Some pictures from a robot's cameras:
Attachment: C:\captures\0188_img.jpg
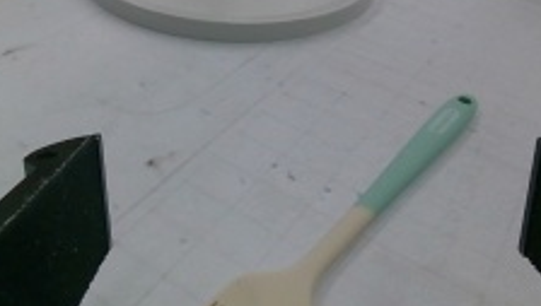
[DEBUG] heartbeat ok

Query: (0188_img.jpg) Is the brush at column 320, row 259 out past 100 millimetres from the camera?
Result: Yes.
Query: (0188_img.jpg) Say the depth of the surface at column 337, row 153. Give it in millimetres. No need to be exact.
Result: 237 millimetres.
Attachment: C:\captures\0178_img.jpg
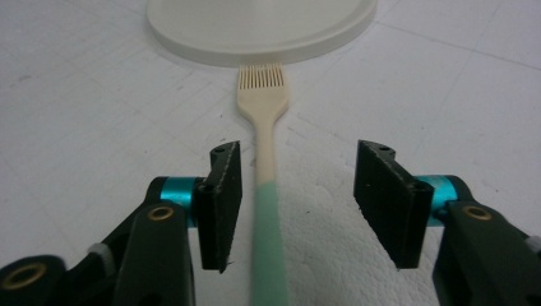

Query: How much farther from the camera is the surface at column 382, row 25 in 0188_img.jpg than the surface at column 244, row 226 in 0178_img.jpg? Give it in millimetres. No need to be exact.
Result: 206 millimetres.
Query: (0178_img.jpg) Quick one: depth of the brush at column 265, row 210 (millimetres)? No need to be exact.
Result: 130 millimetres.
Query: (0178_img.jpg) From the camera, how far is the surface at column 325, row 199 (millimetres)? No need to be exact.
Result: 132 millimetres.
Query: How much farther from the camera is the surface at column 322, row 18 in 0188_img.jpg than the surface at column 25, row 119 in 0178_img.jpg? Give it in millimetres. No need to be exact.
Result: 131 millimetres.
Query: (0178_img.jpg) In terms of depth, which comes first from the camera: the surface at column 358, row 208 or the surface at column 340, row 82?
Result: The surface at column 358, row 208.
